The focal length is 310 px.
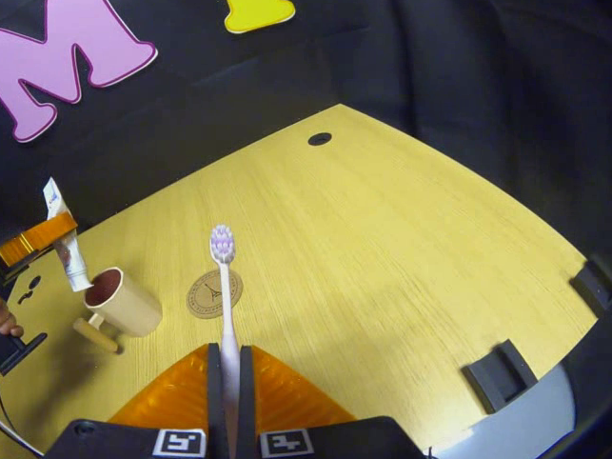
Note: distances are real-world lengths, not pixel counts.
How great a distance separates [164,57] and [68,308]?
25.35 inches

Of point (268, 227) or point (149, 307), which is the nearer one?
point (149, 307)

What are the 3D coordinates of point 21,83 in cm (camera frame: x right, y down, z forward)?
(-52.6, -33.4, 33.2)

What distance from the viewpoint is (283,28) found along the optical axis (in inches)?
21.79

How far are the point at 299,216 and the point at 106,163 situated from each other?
0.478 metres

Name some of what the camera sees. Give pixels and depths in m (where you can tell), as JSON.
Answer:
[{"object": "wooden handle", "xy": [97, 335], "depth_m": 0.334}, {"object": "beige cup", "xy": [126, 305], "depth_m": 0.348}, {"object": "tube", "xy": [66, 245]}, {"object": "round brown coaster", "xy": [208, 294], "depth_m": 0.422}]

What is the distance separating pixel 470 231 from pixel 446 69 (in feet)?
1.541

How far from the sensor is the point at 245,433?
0.069m

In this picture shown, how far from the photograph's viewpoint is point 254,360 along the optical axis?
0.121m

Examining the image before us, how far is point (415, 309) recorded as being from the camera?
1.044 feet

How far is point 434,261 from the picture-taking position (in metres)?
0.353

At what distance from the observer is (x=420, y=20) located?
1.672 feet

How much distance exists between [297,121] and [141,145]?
40.6 cm

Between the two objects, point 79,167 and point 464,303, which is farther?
point 79,167

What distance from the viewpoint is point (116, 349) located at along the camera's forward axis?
362mm

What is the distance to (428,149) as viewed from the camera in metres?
0.509

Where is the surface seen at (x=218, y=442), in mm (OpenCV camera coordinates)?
(-18, 68, 64)

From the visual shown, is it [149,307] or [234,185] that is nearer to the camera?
[149,307]
